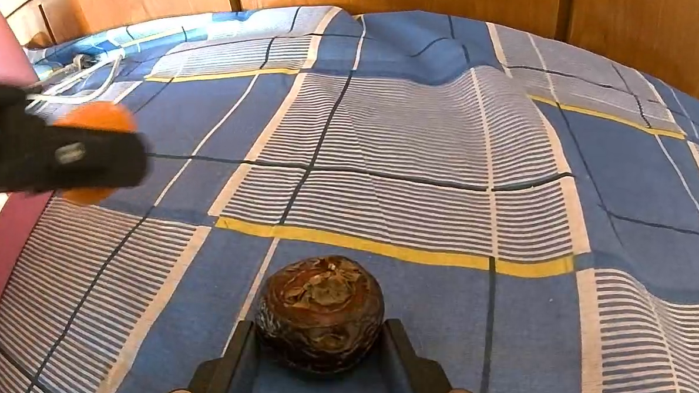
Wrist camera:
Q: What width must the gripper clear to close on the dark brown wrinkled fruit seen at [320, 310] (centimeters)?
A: I'd estimate 3.9 centimeters.
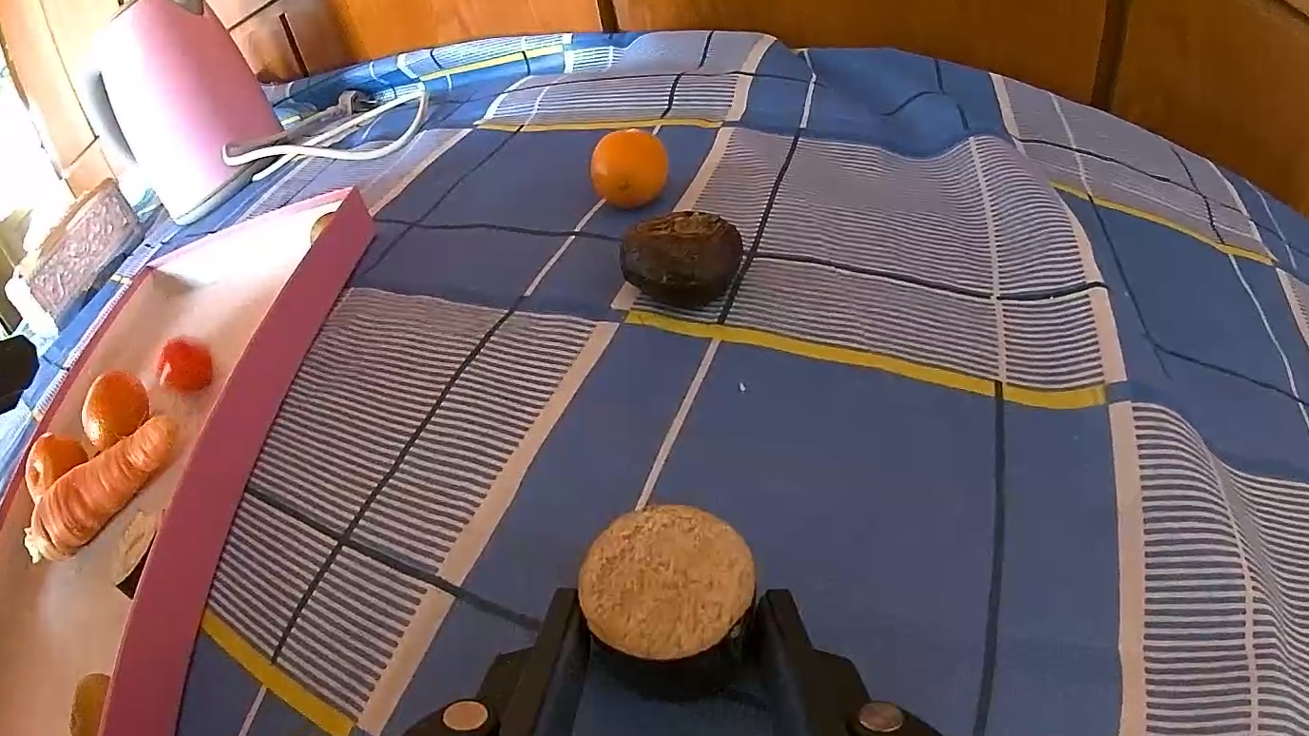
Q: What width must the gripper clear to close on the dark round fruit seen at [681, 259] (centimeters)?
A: I'd estimate 4.2 centimeters.
